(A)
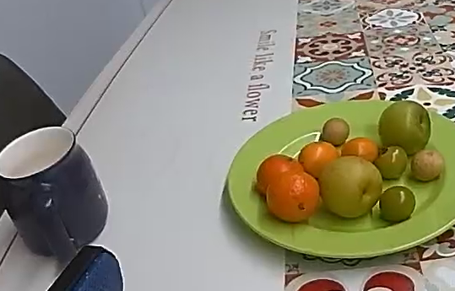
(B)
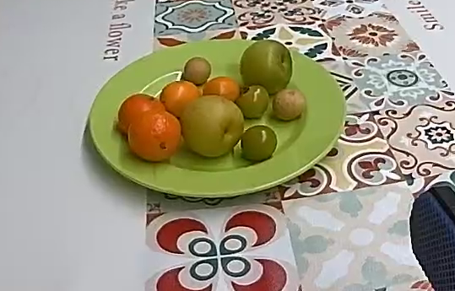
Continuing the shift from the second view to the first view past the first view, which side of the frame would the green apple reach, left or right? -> right
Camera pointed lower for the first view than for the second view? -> no
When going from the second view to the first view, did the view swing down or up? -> up
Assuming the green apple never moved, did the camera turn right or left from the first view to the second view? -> right
